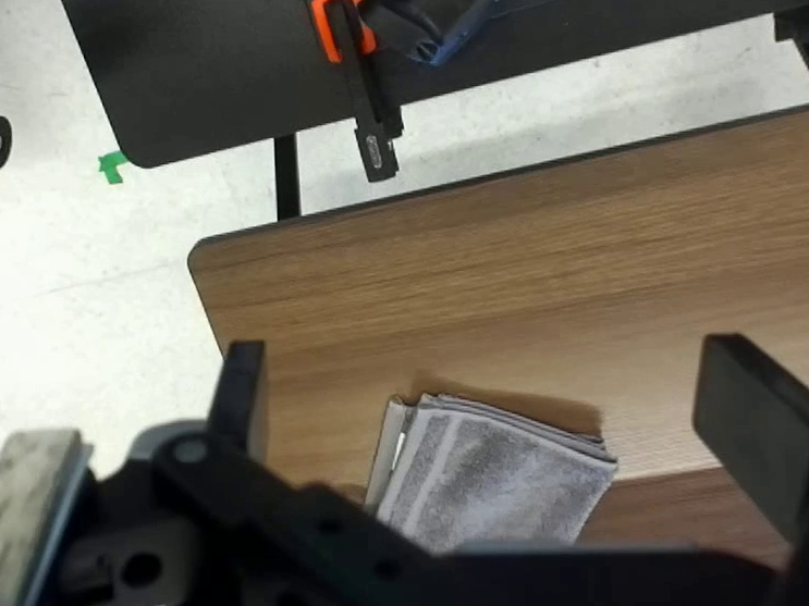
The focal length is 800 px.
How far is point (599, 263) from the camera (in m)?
0.588
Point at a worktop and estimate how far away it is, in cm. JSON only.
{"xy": [635, 270], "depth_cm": 58.8}
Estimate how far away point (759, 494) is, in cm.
13.9
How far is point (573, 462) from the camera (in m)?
0.639
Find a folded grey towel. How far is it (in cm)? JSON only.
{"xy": [495, 475], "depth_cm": 66.7}
